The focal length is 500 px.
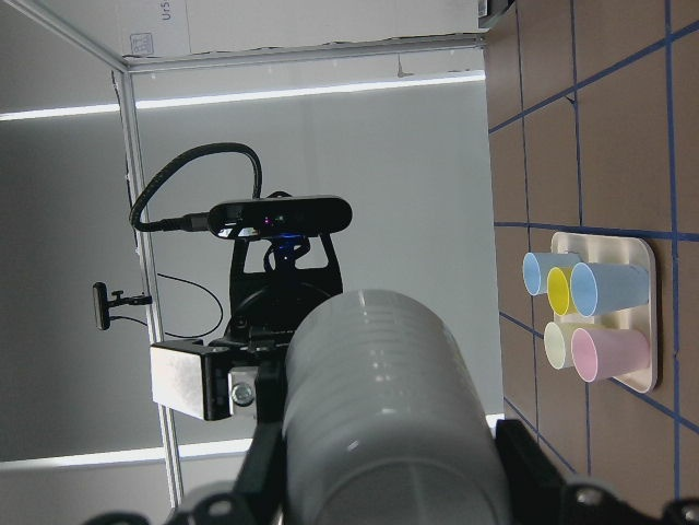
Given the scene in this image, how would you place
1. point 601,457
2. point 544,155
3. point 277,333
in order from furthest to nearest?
point 544,155, point 601,457, point 277,333

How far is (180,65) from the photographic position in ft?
4.17

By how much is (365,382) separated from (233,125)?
195.3cm

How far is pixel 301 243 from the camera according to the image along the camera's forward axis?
0.30 metres

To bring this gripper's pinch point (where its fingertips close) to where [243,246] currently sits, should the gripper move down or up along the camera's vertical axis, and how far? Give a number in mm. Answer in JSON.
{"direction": "up", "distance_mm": 68}

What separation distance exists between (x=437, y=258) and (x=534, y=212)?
895mm

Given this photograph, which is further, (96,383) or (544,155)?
(96,383)

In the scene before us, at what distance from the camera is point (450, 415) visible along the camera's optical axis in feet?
0.40

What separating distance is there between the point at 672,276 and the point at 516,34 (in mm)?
665

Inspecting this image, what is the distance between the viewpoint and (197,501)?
0.361ft

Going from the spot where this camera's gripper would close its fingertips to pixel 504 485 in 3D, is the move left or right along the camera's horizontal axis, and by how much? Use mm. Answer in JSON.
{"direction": "right", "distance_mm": 25}

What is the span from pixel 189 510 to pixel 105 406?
100.16 inches

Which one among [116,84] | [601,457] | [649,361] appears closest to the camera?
[649,361]

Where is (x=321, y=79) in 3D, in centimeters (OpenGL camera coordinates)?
(-13.0, 68.1, -191.3)

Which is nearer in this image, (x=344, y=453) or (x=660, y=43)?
(x=344, y=453)

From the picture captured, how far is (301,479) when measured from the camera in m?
0.12

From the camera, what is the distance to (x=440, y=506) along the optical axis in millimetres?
114

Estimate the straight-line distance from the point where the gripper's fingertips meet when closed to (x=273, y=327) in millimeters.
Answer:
123

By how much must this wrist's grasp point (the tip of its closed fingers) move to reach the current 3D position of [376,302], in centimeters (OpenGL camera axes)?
(-0.3, 4.4, -2.7)

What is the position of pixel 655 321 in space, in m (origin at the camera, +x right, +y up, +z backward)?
(0.405, -0.083, -0.680)

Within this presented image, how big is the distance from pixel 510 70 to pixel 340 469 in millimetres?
1167

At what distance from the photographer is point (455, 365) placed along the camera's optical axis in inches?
6.21

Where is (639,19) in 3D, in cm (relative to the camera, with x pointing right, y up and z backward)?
(37.1, 31.4, -65.7)

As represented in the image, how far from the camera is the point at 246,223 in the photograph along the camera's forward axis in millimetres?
289

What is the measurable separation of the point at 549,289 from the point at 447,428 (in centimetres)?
76.6

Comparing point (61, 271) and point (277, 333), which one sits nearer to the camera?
point (277, 333)

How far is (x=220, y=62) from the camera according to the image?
50.42 inches
